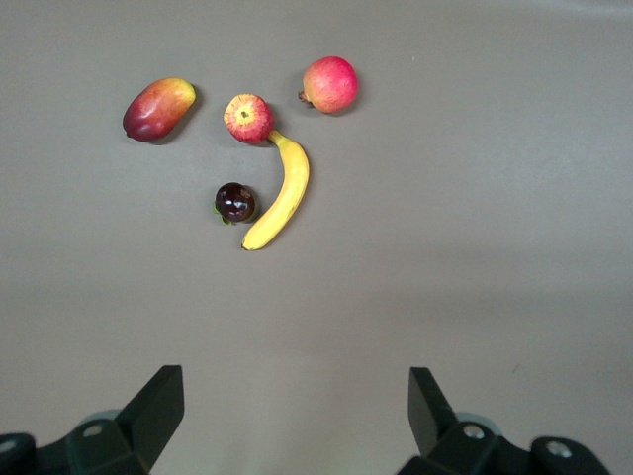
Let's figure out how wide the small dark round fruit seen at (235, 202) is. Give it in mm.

59 mm

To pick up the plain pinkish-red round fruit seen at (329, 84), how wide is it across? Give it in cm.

7.9 cm

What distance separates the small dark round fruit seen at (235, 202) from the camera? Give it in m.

0.573 m

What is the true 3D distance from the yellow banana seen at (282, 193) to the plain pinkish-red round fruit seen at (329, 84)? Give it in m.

0.169 m

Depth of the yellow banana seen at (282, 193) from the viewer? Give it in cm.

58.2 cm

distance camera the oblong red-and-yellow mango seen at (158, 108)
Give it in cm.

56.0 cm

